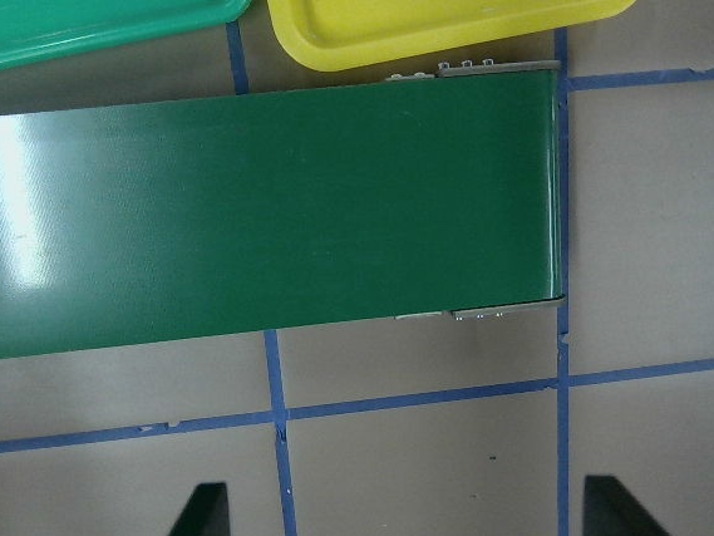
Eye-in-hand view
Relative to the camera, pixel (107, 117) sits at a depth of 0.354 meters.
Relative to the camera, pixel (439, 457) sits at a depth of 0.491 meters.
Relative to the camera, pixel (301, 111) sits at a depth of 0.362 meters.
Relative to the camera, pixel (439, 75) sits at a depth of 0.366 meters.
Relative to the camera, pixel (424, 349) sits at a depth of 0.471 meters.
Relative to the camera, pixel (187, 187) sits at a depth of 0.365 meters.
